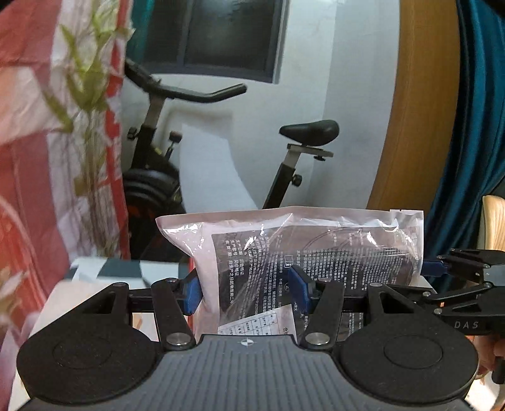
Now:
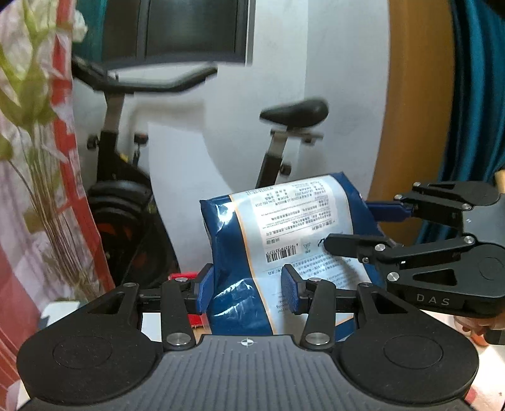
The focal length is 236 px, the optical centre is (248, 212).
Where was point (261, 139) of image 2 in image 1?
[279, 151]
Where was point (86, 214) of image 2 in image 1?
[120, 193]
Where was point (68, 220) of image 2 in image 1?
[106, 194]
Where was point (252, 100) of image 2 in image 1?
[275, 115]
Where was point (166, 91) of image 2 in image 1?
[204, 101]
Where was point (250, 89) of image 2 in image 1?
[275, 106]
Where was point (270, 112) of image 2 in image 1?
[288, 127]
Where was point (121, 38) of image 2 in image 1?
[163, 43]
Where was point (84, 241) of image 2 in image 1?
[115, 214]
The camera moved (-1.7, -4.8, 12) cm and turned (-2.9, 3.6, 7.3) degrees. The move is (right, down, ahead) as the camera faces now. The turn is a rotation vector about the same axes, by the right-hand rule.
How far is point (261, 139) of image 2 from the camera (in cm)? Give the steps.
Same point in image 1: (279, 151)
Lens distortion: small
Without the rotation = (279, 151) rotated by (2.9, -3.6, -7.3) degrees = (256, 136)
Parallax in x = 256 - 261 = -5 px, too small to triangulate
Depth ≈ 107.2 cm
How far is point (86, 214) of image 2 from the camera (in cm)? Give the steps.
Same point in image 1: (120, 193)
Lens distortion: too large to triangulate
Depth ≈ 59.2 cm
